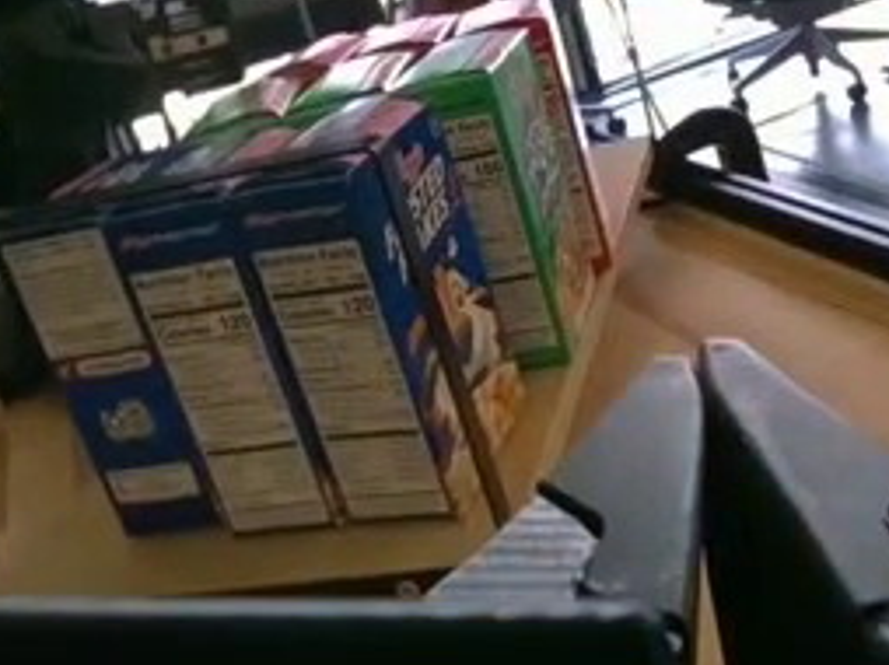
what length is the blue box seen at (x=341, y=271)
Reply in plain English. Around 127mm long.
